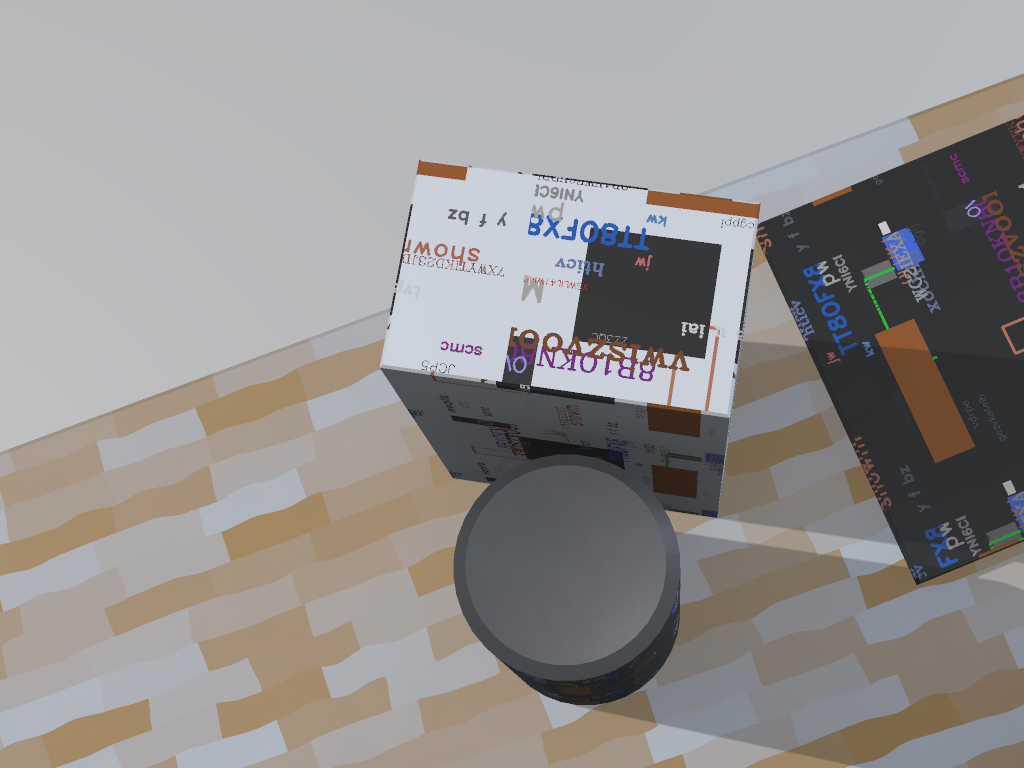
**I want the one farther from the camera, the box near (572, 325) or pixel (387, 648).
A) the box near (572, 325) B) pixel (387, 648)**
B

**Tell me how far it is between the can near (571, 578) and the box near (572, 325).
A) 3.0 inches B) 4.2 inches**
A

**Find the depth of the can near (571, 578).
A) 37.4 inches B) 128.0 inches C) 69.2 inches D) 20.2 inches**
D

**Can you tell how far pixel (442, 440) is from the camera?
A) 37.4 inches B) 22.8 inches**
B

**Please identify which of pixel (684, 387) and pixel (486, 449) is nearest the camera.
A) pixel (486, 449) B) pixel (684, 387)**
B

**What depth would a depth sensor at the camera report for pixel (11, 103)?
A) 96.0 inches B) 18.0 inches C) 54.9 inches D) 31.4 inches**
C

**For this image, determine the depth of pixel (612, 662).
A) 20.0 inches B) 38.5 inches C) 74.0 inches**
A

